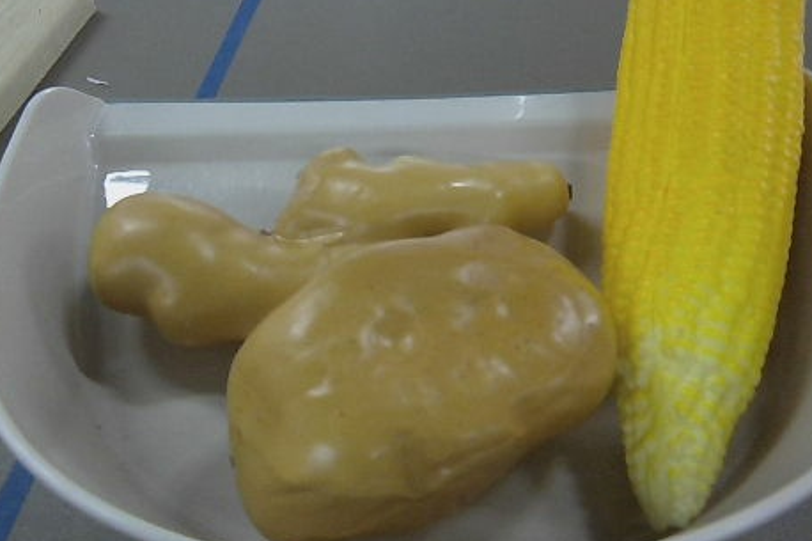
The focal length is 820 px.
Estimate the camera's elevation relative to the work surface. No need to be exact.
0.27 metres.
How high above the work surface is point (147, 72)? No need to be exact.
0.00 metres.
